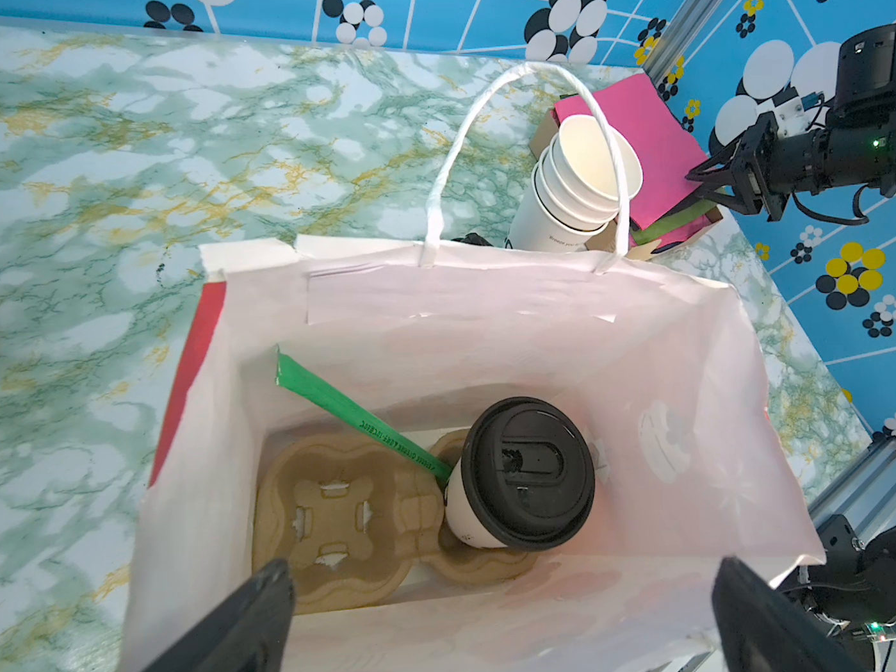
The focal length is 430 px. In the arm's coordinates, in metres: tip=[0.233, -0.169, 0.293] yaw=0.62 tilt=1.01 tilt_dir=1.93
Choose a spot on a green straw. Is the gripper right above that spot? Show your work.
Green straw: pixel (293, 378)
Spot straight below the gripper: (359, 580)
Error right in the image: about -0.056 m
Error up in the image: about 0.070 m
Image right, in the arm's axes = (cos(yaw), sin(yaw)) = (cos(0.62), sin(0.62)) = (0.814, 0.581)
Image up, in the arm's axes = (-sin(yaw), cos(yaw)) = (-0.581, 0.814)
Move = error right * image right + error up * image up = -0.056 * (0.814, 0.581) + 0.070 * (-0.581, 0.814) = (-0.086, 0.024) m
New position = tip + move = (0.233, -0.169) + (-0.086, 0.024) = (0.147, -0.145) m
Distance to move = sqrt((-0.086)^2 + 0.024^2) = 0.089 m
Lined up (within 0.02 m)? 0.089 >= 0.02, so no
